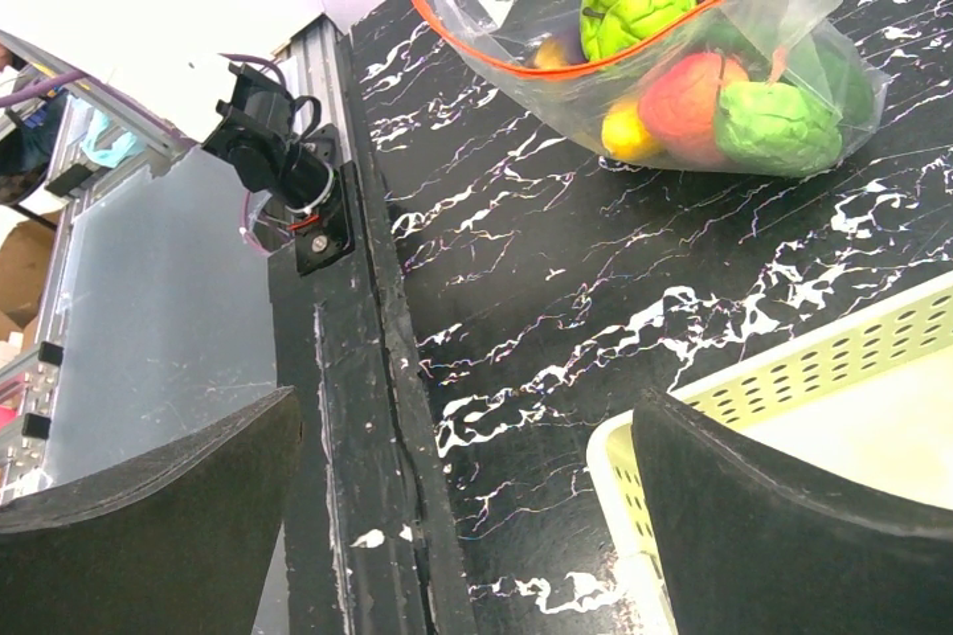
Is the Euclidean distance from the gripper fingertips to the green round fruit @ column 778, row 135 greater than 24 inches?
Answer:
nope
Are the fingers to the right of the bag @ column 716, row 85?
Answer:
nope
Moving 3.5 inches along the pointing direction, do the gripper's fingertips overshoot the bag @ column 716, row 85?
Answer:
nope
